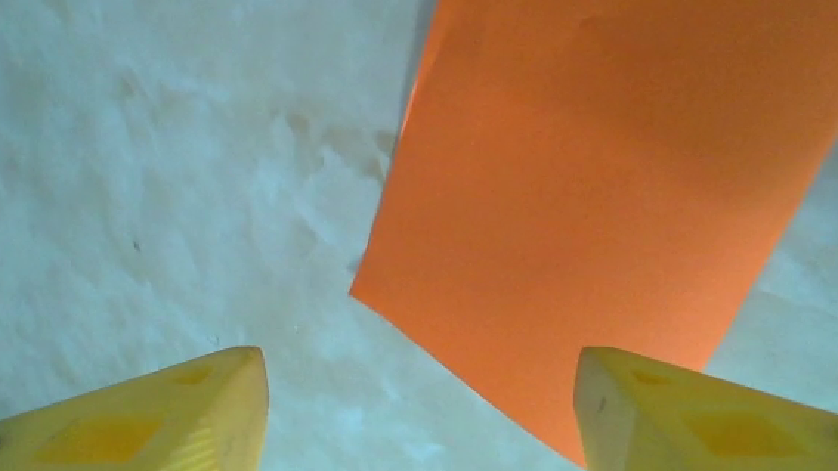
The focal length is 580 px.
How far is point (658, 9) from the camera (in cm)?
13.2
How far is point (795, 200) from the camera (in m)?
0.124
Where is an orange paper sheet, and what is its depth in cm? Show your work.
Pixel: (662, 24)
Opposite edges: (430, 39), (824, 156)
Size in the image = √((824 − 430)² + (156 − 39)²) = 411 px
True size ≈ 9.8 cm
Distance = focal length × true size / size in the image = 580 × 9.8 / 411 = 13.8 cm
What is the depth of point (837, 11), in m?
0.115
